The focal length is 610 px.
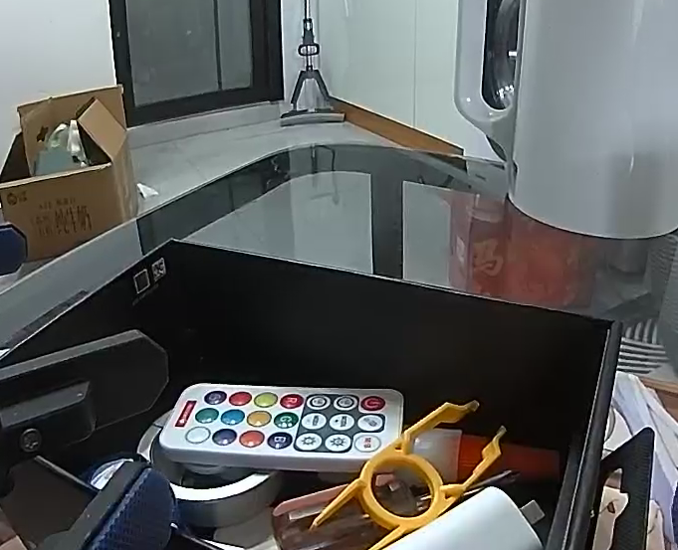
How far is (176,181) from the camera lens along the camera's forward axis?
198.5cm

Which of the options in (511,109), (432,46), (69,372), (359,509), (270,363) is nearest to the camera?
(69,372)

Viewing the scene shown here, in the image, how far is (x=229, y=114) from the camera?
251.7 centimetres

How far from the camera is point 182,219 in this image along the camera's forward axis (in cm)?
49.8

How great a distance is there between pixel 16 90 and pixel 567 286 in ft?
5.66

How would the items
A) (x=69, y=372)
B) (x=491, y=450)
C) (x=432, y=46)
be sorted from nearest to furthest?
(x=69, y=372) < (x=491, y=450) < (x=432, y=46)

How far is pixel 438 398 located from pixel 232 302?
0.294 feet

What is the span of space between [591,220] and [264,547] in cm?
32.7

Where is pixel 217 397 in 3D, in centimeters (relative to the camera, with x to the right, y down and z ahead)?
(-4.7, 4.6, 22.7)

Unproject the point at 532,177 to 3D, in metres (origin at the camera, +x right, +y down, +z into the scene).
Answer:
(0.143, -0.074, 0.436)

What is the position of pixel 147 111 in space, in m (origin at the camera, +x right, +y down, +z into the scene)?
(-0.809, -0.677, 2.404)

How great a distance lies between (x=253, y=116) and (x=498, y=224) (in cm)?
227.2

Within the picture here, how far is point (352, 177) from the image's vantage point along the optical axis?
55.8 cm

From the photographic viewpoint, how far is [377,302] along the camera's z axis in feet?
0.69

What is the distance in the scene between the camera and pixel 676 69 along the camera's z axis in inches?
14.06

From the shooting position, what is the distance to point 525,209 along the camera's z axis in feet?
1.47

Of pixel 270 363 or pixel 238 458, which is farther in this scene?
pixel 270 363

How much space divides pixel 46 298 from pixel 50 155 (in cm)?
123.1

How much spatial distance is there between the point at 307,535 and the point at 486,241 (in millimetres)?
290

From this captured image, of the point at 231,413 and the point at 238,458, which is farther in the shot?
the point at 231,413

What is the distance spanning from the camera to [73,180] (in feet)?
4.58

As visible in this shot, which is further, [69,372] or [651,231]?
[651,231]

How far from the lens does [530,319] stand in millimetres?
188
